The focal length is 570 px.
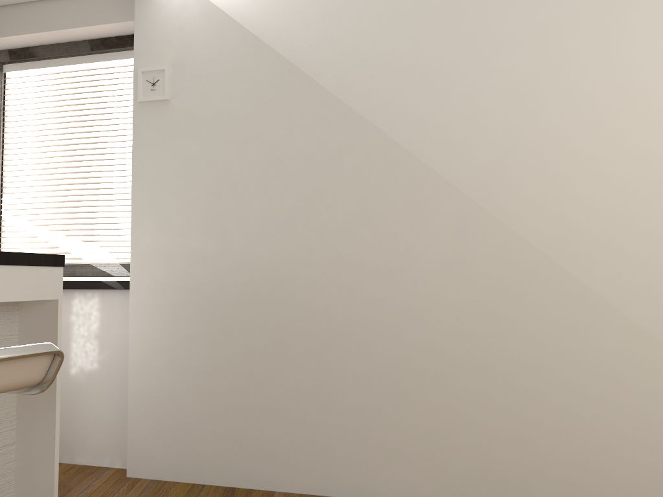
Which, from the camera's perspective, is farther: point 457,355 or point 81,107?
point 81,107

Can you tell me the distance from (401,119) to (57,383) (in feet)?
6.38

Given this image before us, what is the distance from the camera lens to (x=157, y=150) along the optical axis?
3028 mm

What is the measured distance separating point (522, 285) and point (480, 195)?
0.44m

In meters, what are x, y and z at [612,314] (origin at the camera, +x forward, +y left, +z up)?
(2.44, -1.19, -0.28)

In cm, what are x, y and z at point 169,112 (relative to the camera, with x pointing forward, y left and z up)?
(302, 85, 71)

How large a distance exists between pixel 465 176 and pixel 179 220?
1452 millimetres

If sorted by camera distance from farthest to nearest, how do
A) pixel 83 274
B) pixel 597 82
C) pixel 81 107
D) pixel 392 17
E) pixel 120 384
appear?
pixel 81 107, pixel 83 274, pixel 120 384, pixel 392 17, pixel 597 82

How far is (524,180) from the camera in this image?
2.56 meters

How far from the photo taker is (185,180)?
2.98 m

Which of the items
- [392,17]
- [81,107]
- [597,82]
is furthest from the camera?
[81,107]

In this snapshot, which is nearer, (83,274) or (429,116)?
(429,116)

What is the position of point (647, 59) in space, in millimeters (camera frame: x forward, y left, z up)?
(2459, -1352, 808)

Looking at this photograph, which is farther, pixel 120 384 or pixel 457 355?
pixel 120 384

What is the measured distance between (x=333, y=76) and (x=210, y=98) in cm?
66

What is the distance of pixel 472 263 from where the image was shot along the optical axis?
2.60 metres

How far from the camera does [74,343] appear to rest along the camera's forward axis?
322cm

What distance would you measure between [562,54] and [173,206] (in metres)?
2.00

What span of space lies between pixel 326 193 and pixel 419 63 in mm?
749

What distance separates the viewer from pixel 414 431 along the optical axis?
2.62 meters

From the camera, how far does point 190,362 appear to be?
9.58 feet

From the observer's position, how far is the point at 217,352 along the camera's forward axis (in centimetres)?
289

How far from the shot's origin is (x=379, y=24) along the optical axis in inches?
109
